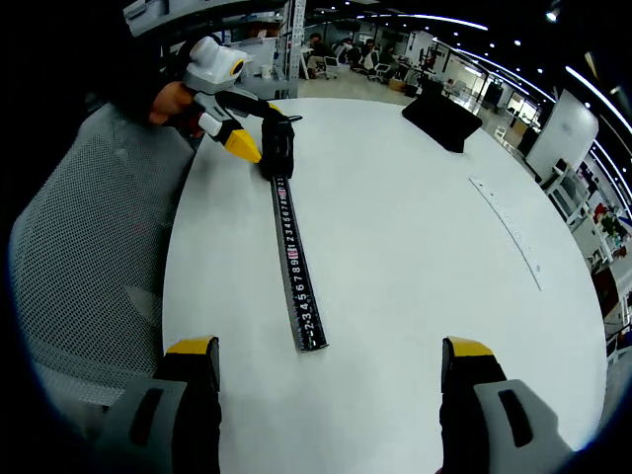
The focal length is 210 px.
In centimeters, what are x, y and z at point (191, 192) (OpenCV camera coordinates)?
(-21.2, -8.0, 27.8)

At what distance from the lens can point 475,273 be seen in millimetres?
245

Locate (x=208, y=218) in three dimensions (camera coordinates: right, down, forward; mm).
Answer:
(-156, -32, 252)

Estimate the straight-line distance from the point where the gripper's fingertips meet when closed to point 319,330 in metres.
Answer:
0.05

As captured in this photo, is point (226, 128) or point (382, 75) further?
point (382, 75)

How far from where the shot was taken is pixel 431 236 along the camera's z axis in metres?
0.27

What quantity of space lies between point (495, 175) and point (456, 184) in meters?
0.26

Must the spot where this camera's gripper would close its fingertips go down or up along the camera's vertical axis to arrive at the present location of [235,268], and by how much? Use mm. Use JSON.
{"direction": "up", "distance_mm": 33}

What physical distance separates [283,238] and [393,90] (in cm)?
483.9

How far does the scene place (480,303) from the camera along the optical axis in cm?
21.8

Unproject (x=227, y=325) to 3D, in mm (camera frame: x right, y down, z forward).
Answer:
(-96, 82, 181)

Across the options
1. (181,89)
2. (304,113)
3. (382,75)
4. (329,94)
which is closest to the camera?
(181,89)

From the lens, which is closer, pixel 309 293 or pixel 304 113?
pixel 309 293

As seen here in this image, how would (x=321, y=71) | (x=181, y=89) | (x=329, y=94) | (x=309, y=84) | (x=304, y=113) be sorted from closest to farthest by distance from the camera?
(x=181, y=89), (x=304, y=113), (x=329, y=94), (x=309, y=84), (x=321, y=71)

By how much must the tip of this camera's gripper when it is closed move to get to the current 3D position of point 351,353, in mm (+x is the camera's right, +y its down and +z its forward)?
(21, 44, 54)

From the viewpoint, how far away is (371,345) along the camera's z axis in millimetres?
185

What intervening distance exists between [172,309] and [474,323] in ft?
1.18

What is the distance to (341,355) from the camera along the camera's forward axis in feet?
0.58

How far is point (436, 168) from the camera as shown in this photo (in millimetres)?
386

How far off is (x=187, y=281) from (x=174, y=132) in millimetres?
301

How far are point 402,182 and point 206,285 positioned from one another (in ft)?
1.09

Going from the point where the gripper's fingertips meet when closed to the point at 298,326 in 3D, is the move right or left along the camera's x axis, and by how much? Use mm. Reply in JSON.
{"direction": "left", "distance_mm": 27}

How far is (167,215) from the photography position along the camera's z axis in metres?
0.26

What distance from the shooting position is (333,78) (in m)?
3.47

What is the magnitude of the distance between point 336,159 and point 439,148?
1.040 feet

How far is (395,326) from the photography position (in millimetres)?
198
